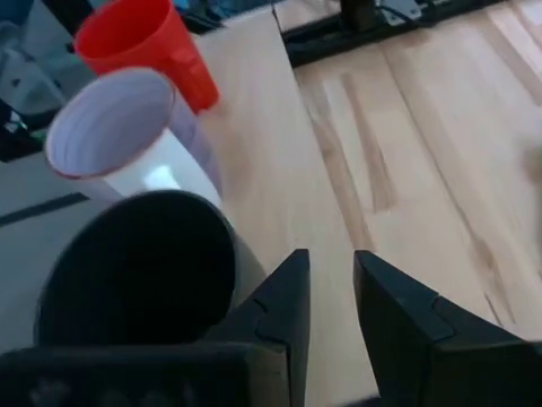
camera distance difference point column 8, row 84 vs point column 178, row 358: 238.2 cm
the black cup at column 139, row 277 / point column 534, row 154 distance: 42.9 cm
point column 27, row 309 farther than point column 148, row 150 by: 137.0 cm
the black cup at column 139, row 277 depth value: 16.5 cm
